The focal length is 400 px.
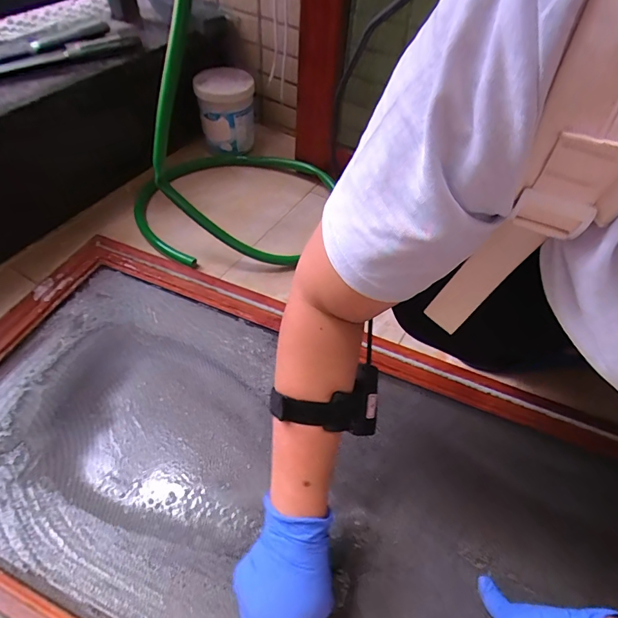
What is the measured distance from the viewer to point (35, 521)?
439 millimetres

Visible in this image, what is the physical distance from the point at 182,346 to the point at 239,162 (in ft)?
1.540

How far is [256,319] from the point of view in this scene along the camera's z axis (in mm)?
604

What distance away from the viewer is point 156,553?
424 millimetres

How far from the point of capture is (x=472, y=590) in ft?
1.382

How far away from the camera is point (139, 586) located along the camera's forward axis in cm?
40.4

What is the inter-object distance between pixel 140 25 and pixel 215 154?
289 millimetres

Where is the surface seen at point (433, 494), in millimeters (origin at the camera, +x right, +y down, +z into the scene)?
(146, 218, 476)

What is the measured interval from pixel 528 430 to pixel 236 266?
0.498m

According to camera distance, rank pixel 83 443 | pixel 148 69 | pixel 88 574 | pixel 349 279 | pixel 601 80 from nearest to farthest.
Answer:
pixel 601 80
pixel 349 279
pixel 88 574
pixel 83 443
pixel 148 69

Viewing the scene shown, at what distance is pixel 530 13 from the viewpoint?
138mm

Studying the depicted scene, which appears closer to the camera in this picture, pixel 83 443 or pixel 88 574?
pixel 88 574

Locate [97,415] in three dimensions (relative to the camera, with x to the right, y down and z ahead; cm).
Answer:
(-27.1, 13.6, 51.7)

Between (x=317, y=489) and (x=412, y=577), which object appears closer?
(x=317, y=489)

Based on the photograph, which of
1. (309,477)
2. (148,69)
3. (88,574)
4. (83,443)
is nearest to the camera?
(309,477)

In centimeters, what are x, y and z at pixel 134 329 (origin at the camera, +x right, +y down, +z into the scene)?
(-25.8, 3.1, 59.7)

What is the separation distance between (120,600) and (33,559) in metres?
0.104

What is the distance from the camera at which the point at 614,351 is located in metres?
0.197

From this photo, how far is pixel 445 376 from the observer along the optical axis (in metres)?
0.549

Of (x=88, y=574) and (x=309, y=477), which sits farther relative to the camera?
(x=88, y=574)

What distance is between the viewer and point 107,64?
2.259ft

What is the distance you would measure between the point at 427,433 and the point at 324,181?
0.522 meters

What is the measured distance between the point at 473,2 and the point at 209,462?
0.487 meters
